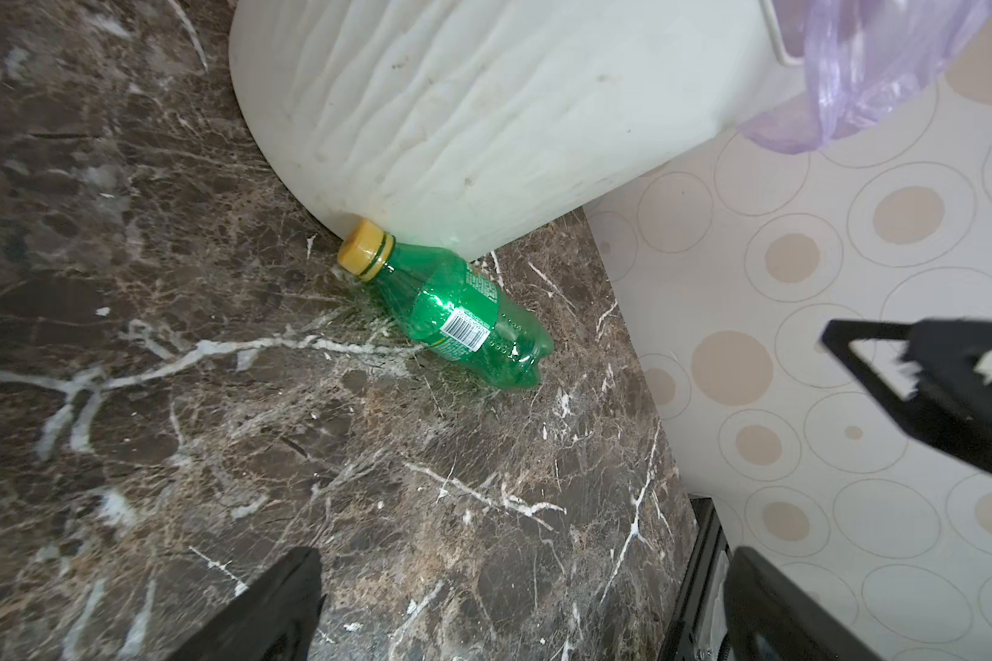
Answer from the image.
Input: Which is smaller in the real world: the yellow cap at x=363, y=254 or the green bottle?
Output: the yellow cap
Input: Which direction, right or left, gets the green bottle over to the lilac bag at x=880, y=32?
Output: right
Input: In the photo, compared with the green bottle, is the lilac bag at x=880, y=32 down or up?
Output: up
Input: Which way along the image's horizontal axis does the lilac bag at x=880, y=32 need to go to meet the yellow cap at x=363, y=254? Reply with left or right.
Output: left
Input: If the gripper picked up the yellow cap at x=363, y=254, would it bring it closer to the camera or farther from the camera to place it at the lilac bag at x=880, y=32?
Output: closer
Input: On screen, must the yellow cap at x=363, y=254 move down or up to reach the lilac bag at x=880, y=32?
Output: up
